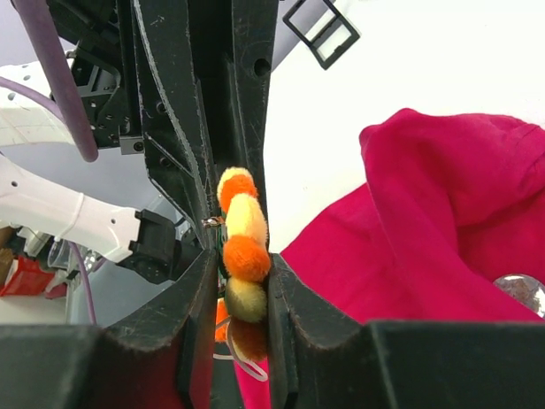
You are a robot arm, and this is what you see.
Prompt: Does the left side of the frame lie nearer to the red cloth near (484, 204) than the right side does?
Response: no

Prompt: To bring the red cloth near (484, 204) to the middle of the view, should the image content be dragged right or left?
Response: left

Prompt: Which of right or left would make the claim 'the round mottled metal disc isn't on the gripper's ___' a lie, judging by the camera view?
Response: right

